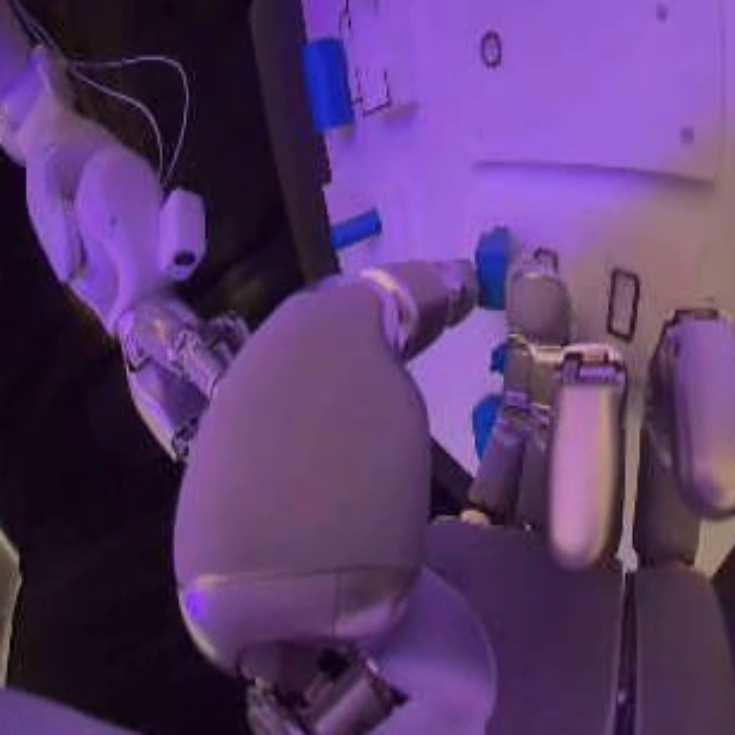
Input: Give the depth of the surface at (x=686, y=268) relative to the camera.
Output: Looking through the camera, the surface at (x=686, y=268) is about 7.0 centimeters away.
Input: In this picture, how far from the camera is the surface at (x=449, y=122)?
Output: Looking through the camera, the surface at (x=449, y=122) is about 14.6 centimeters away.
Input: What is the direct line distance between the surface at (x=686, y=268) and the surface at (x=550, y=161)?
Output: The surface at (x=686, y=268) and the surface at (x=550, y=161) are 6.2 centimeters apart.
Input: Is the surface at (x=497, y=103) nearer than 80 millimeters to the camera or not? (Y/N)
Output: N.
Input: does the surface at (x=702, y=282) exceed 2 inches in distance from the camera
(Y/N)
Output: Y.
